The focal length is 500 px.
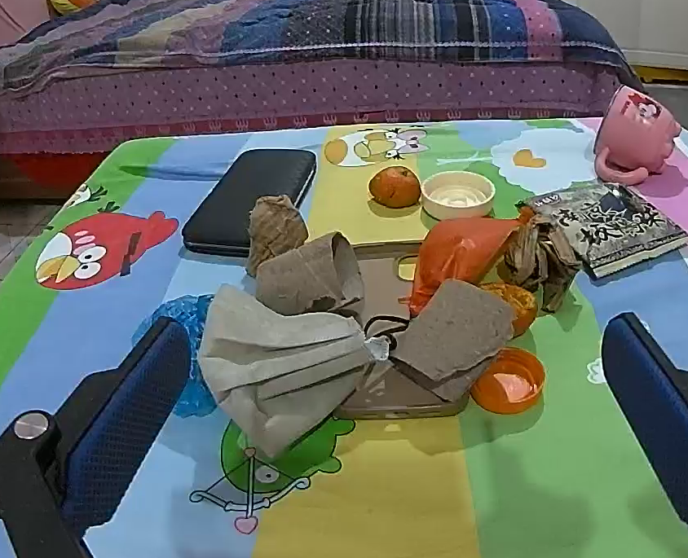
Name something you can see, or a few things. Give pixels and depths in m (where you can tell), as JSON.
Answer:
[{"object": "small white bowl", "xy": [459, 194], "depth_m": 0.413}, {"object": "bed", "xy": [296, 54], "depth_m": 1.109}, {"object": "black case", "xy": [249, 185]}, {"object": "cartoon tablecloth", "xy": [377, 542], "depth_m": 0.202}, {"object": "orange lid", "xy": [508, 380], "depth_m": 0.258}, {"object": "orange plastic bag", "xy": [463, 249], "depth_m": 0.295}]

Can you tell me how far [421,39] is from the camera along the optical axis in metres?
1.066

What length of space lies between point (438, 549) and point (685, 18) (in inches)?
116.12

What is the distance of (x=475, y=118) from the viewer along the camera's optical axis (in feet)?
3.763

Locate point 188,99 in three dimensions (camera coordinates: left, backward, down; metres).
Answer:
(0.409, -1.197, -0.444)

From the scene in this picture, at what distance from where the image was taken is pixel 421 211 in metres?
0.413

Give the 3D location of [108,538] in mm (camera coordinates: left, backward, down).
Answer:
(115, -203, 131)

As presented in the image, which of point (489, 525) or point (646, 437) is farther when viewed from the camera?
point (489, 525)

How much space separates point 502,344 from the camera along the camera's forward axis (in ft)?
0.783

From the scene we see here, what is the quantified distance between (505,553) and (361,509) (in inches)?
2.65

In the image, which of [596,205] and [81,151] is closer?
[596,205]

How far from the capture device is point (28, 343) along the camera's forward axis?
0.310 meters

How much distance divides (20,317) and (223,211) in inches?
7.59

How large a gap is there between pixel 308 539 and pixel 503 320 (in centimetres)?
14.1

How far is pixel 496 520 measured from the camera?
20.2 cm

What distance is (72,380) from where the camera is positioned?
285 mm

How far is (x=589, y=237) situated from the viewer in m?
0.335

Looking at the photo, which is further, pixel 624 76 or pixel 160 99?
pixel 160 99
